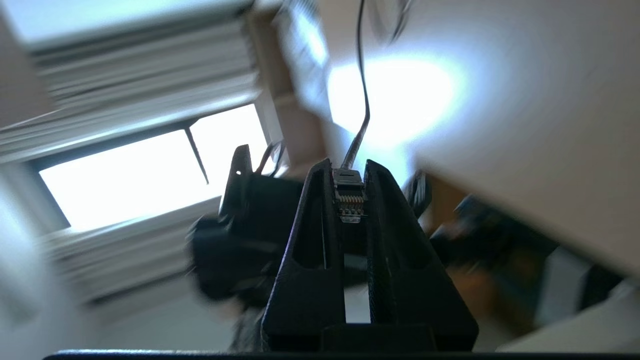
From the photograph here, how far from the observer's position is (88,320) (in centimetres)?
251.7

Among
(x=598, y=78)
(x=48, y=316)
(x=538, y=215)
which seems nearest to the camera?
(x=598, y=78)

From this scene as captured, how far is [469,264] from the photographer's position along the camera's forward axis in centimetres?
58.5

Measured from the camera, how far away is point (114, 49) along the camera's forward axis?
2.162m

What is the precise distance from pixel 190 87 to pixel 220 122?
0.377m

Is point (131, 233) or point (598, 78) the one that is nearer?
point (598, 78)

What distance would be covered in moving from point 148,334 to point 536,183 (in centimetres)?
285.0

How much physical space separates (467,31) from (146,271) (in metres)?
2.918

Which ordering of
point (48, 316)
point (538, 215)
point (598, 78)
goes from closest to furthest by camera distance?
point (598, 78) < point (538, 215) < point (48, 316)

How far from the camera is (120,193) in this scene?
8.456ft

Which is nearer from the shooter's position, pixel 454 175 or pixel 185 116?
pixel 454 175

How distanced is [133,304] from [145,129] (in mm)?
1482

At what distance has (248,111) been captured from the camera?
8.640 ft

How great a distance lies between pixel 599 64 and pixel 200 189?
2749mm

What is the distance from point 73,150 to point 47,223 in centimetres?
59.9

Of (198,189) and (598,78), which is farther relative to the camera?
(198,189)

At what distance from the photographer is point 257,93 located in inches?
96.17

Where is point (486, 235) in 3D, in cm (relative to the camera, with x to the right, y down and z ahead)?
(30.3, 10.0, 58.1)

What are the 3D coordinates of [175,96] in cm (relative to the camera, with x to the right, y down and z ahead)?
(-103.1, -60.2, 231.3)

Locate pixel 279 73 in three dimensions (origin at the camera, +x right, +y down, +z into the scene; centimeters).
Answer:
(-30.2, -80.0, 241.6)

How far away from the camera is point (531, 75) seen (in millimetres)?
350

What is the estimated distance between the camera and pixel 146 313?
2700mm

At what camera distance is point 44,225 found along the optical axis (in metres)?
2.425
